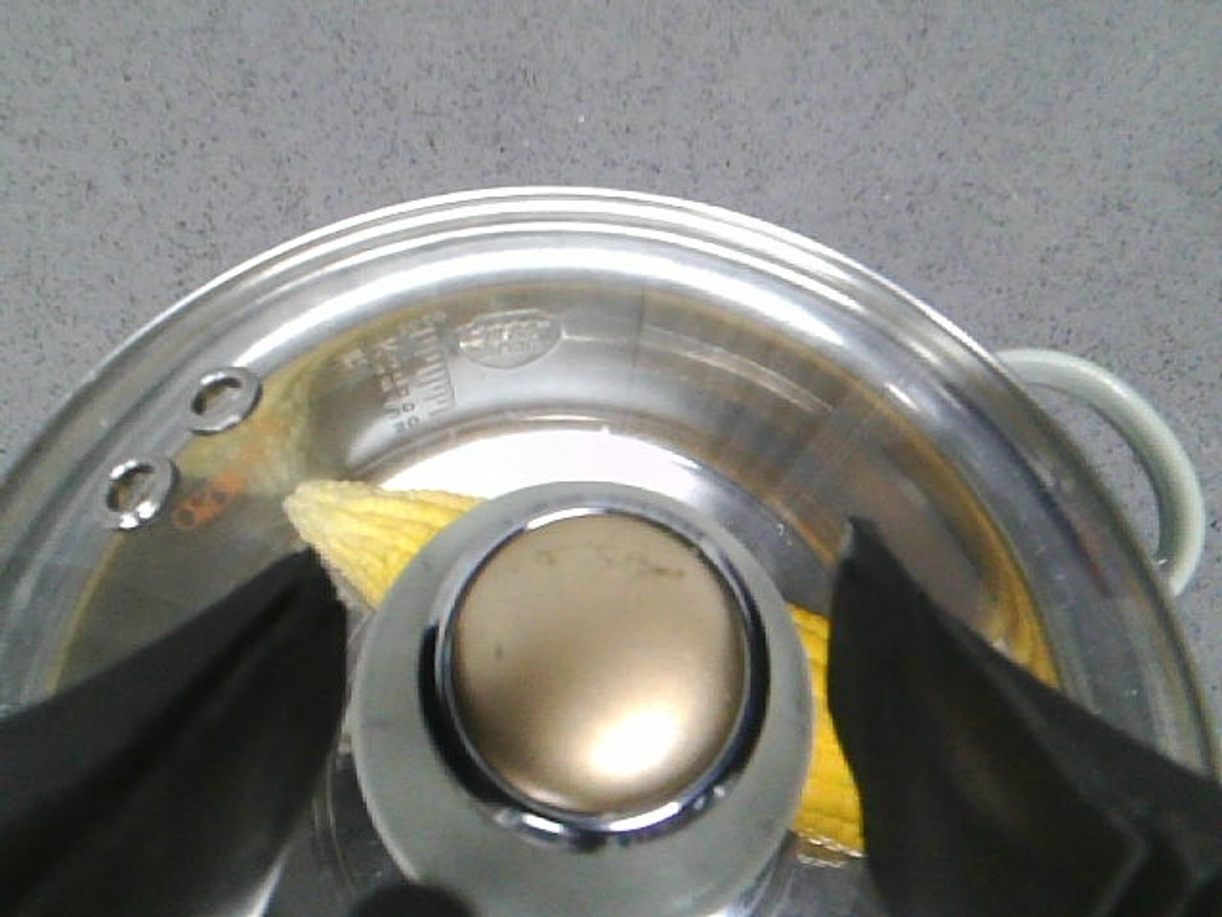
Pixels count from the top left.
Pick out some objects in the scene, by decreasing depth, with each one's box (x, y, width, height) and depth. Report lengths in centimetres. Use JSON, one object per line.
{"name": "yellow corn cob", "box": [284, 481, 579, 373], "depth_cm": 24.3}
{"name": "stainless steel pot", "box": [0, 189, 1216, 726], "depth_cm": 22.7}

